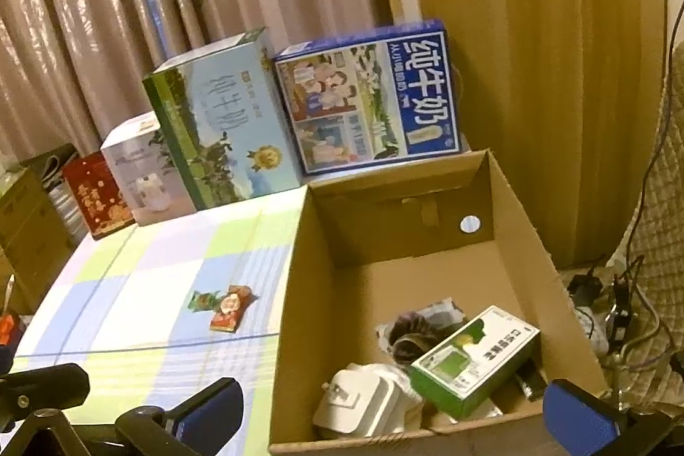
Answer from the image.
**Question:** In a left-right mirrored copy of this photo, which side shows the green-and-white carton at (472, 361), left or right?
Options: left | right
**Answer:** left

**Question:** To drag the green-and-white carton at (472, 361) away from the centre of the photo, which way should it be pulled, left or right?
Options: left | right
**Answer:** right

